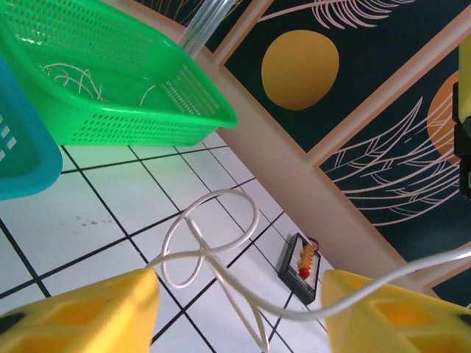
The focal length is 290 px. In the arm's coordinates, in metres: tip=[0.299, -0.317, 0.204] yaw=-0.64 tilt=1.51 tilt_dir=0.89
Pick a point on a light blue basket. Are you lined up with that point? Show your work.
Light blue basket: at (30, 154)
Where the gripper would land if lowered vertically: below the image
Gap right in the image ≈ -0.101 m
Gap up in the image ≈ 0.108 m
Image right, in the arm's axes = (cos(yaw), sin(yaw)) = (cos(-0.64), sin(-0.64)) = (0.802, -0.597)
Image up, in the arm's axes = (-sin(yaw), cos(yaw)) = (0.597, 0.802)
Move = gap right × image right + gap up × image up = -0.101 × (0.802, -0.597) + 0.108 × (0.597, 0.802) = (-0.017, 0.147) m
Target = tip + move = (0.299, -0.317) + (-0.017, 0.147) = (0.282, -0.170) m
Length of the move = √((-0.017)² + 0.147²) = 0.148 m
Lined up (within 0.02 m)? 0.148 ≥ 0.02, so no
